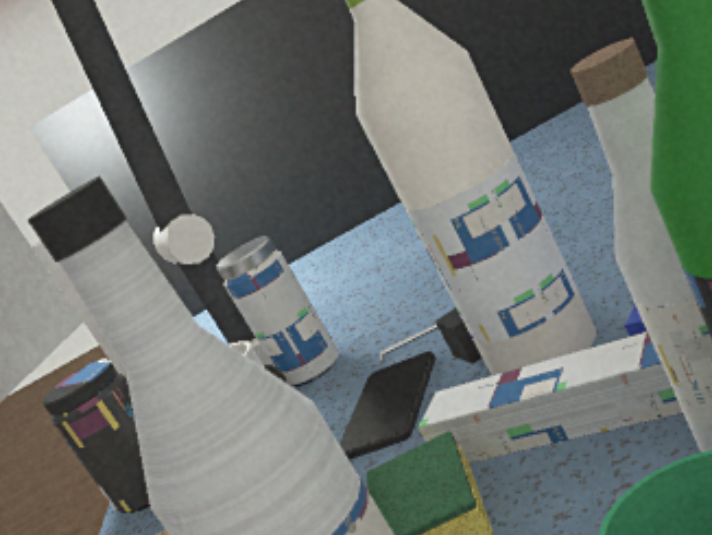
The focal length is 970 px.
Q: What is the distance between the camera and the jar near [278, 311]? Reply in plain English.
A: From the look of it, the jar near [278, 311] is 94.9 centimetres from the camera.
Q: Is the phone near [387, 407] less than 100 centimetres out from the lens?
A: Yes
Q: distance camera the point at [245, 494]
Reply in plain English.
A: From the look of it, the point at [245, 494] is 34.1 centimetres from the camera.
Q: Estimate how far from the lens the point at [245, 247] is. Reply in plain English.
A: From the lens, the point at [245, 247] is about 97.1 centimetres away.
